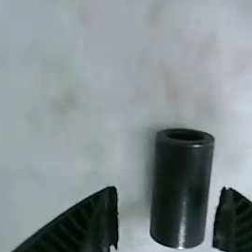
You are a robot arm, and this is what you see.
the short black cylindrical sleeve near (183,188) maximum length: 3.6cm
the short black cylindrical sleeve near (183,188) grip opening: 1.7cm
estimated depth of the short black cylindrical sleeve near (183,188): 12.0cm
